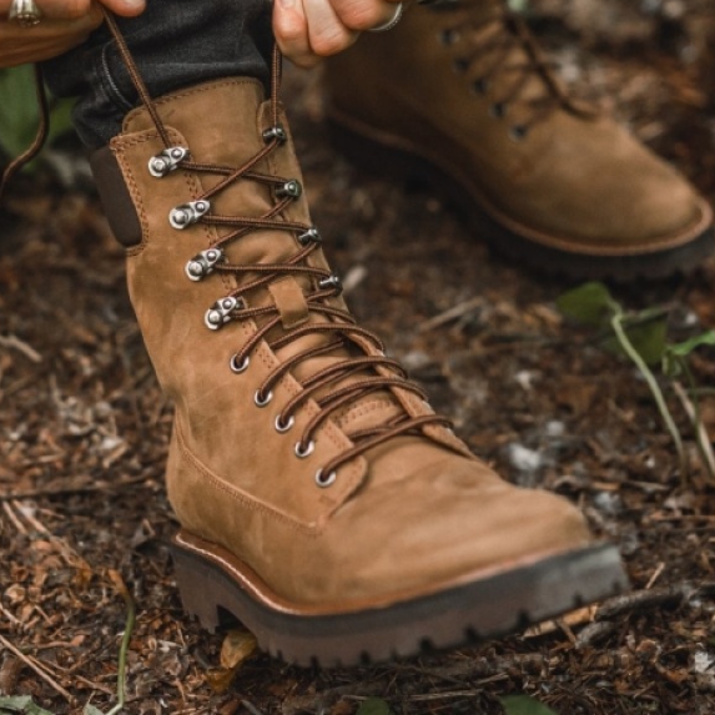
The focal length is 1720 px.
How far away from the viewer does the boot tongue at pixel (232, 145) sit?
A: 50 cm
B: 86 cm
B
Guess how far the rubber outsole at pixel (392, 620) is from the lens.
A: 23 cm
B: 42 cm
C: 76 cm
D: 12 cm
C
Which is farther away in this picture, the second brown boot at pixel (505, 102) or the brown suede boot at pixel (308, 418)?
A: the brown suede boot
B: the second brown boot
B
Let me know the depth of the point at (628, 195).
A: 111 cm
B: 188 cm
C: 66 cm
A
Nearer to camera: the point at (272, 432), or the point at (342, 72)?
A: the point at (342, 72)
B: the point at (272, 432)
B
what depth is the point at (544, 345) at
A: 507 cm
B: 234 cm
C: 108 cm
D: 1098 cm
C
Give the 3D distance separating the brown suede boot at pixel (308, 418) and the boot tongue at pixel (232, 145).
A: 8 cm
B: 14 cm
B
